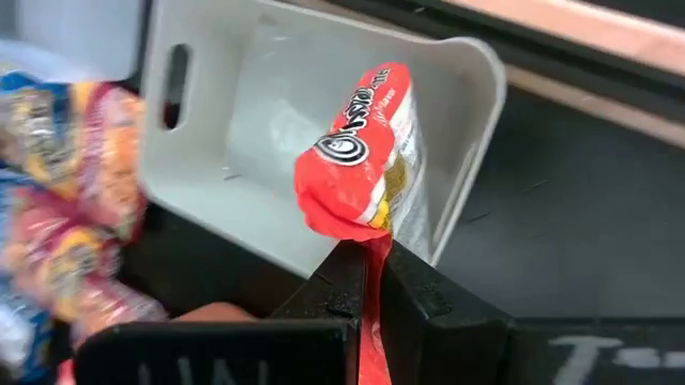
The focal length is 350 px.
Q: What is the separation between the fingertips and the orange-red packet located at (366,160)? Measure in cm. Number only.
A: 3.3
